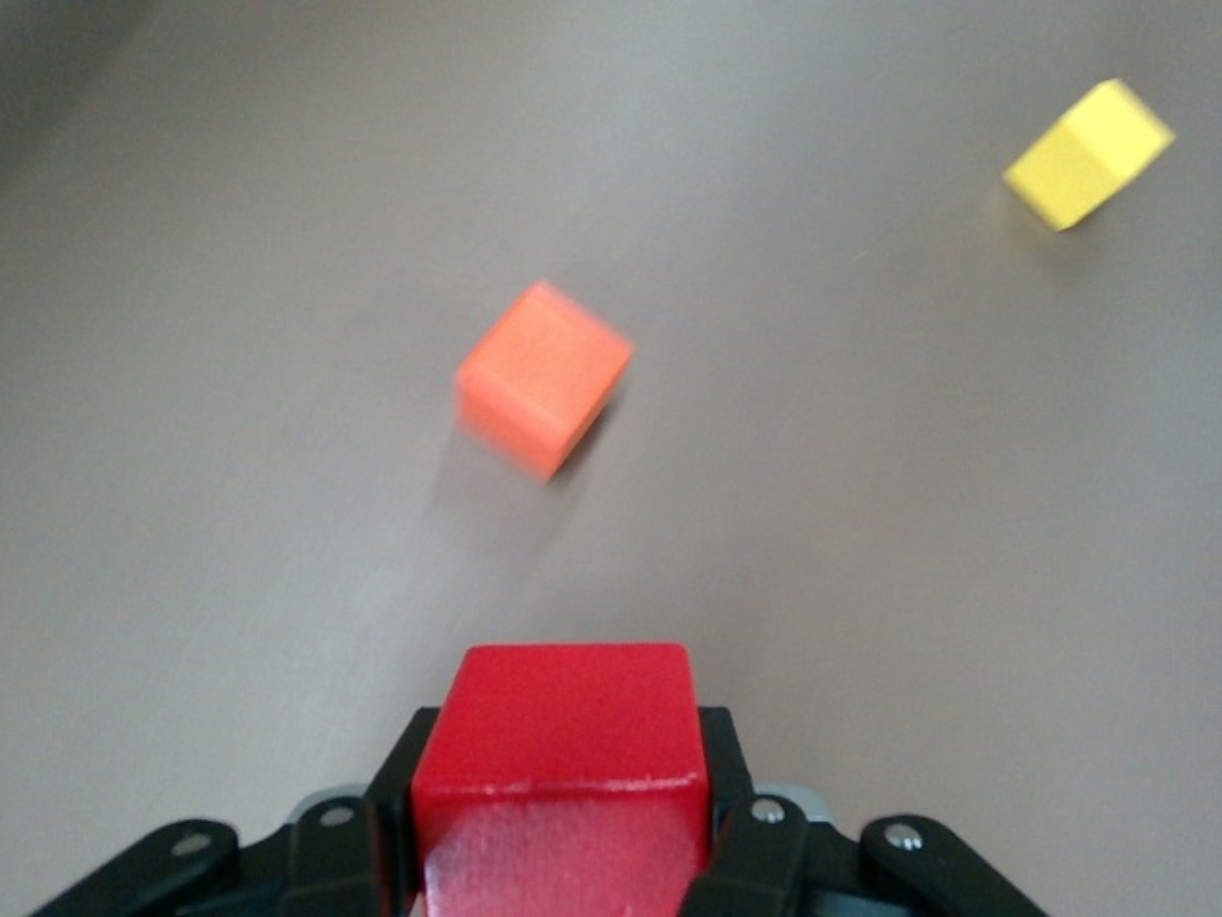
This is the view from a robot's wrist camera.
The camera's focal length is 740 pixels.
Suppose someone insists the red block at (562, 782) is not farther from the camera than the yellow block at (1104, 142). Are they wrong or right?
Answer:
right
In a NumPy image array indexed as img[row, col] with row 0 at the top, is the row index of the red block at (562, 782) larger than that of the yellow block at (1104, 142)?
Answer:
yes
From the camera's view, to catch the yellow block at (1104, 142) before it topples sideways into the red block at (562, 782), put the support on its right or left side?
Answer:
left
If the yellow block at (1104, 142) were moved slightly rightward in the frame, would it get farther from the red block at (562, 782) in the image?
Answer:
yes
